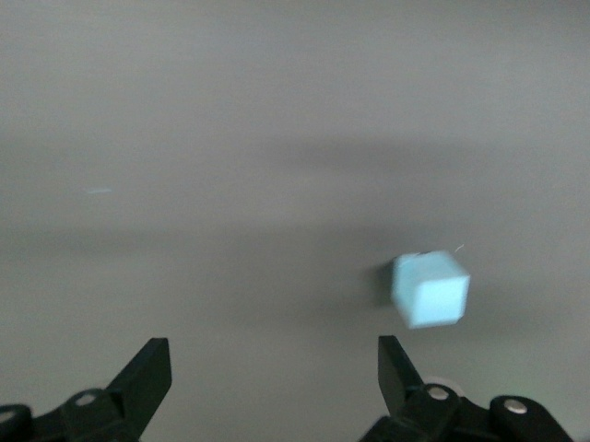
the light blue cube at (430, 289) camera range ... 388mm
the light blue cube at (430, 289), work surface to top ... 65mm
